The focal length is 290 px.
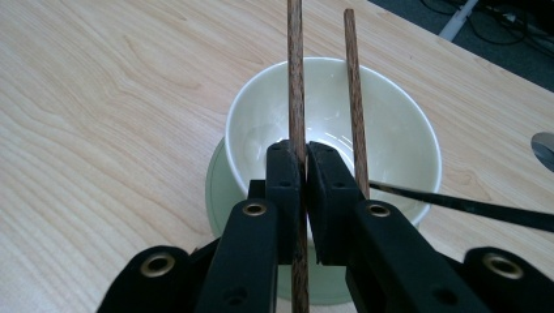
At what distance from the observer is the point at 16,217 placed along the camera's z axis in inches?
7.23

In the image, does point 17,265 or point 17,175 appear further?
point 17,175

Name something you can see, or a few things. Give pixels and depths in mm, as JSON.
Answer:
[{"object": "green saucer", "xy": [218, 187], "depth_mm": 205}, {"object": "thin black stick", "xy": [457, 208], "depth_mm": 133}, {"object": "cream bowl", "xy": [261, 123], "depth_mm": 195}, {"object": "brown chopstick", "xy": [295, 91], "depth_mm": 118}]

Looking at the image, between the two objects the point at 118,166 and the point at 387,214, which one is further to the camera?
the point at 118,166

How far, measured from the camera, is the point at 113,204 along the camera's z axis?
0.19 meters

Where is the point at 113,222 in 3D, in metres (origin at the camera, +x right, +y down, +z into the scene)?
(-0.109, 0.044, 0.188)

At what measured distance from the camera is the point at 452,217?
0.22 meters

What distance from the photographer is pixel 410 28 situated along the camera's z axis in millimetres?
331

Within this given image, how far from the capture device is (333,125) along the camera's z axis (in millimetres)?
215

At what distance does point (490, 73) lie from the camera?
307 millimetres

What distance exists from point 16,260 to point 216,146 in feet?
0.47

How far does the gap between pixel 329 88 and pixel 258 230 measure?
15.4 centimetres

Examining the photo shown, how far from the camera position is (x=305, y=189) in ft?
0.33

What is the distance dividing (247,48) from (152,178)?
158mm

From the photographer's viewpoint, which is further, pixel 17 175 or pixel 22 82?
pixel 22 82

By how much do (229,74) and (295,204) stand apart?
210mm

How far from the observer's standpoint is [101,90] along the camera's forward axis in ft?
0.79

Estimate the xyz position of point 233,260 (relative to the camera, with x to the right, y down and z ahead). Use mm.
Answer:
(-9, 21, 57)
